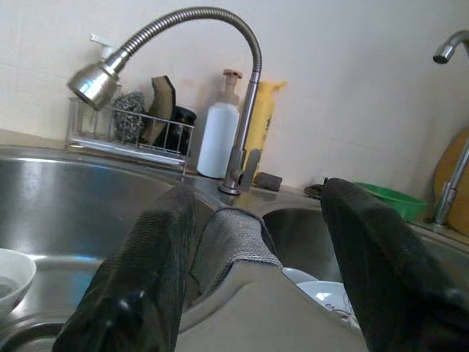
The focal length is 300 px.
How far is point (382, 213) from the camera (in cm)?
7.1
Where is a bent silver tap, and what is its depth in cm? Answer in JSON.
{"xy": [93, 83], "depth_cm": 29.5}
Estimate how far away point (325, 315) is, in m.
0.219
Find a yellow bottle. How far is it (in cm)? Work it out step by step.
Pixel: (264, 104)
Edges: (246, 156), (273, 83)
Apparent size = √((273 − 246)² + (156 − 83)²) = 78 px
Physical size ≈ 14.7 cm
Distance = focal length × physical size / apparent size = 300 × 14.7 / 78 = 56.5 cm
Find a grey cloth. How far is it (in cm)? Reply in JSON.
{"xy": [235, 235], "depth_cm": 32.8}
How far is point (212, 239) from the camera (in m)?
0.370
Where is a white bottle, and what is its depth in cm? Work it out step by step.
Pixel: (223, 114)
Edges: (210, 177), (233, 70)
Apparent size = √((233 − 210)² + (177 − 70)²) = 109 px
Physical size ≈ 19.4 cm
Distance = focal length × physical size / apparent size = 300 × 19.4 / 109 = 53.4 cm
